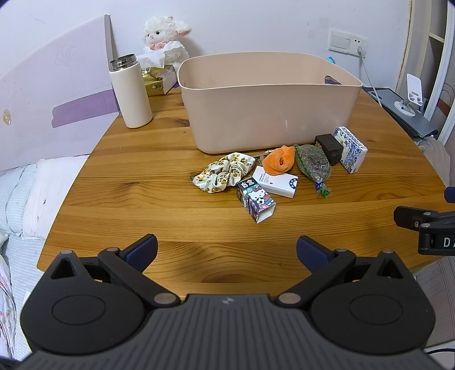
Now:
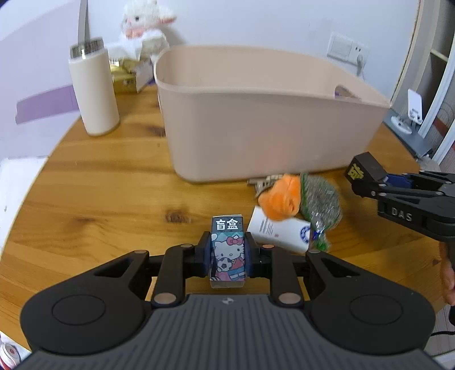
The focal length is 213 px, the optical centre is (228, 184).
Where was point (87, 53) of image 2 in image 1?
[123, 65]
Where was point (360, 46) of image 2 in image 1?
[359, 38]
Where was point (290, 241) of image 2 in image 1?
[281, 187]
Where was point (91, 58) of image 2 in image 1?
[127, 69]
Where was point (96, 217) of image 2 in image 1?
[139, 181]
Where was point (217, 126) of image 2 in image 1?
[222, 110]
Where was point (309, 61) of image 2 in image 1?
[302, 58]
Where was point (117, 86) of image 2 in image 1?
[148, 90]
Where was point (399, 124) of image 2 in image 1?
[402, 108]
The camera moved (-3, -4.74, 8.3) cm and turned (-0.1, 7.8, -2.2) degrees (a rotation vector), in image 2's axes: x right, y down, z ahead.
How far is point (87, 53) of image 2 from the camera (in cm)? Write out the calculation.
Match in image 1: (123, 65)
Lens distortion: too large to triangulate
Depth ≈ 19.9 cm
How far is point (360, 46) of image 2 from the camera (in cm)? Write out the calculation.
Match in image 1: (359, 38)
Lens distortion: too large to triangulate
Depth ≈ 52.0 cm
